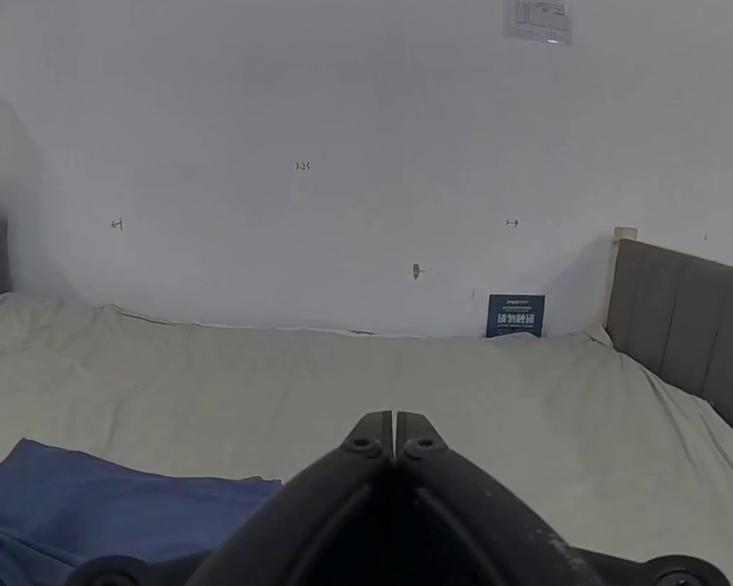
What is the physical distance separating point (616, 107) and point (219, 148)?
48.38 inches

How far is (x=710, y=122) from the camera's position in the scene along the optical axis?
988 millimetres

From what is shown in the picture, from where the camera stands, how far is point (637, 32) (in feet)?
3.090

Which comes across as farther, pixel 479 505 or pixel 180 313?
pixel 180 313

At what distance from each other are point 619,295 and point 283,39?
4.018 ft

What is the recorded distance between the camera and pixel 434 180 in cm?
111.7

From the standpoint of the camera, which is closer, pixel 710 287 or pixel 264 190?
pixel 710 287

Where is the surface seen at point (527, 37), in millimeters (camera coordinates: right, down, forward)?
(470, -748, 988)

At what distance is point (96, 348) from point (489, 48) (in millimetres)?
1334

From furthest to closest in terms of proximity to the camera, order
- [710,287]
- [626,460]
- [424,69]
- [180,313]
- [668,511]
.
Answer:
[180,313]
[424,69]
[710,287]
[626,460]
[668,511]

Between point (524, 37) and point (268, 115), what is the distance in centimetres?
79.8

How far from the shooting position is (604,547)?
39.2 centimetres

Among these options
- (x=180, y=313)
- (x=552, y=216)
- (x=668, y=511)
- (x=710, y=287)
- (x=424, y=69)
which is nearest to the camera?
(x=668, y=511)

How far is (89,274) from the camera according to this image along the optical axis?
1.263 metres

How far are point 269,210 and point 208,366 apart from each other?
49.8cm

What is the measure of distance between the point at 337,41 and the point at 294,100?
0.705 ft

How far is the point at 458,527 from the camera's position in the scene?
0.067 meters

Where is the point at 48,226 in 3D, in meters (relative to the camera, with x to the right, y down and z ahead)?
(-1.192, -0.202, 1.237)

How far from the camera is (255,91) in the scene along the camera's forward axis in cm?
108.3

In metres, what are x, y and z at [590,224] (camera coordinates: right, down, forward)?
(0.681, -0.196, 1.114)

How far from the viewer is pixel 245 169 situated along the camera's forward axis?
44.98 inches

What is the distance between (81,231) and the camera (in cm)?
122.9

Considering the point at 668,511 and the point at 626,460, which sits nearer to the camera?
the point at 668,511
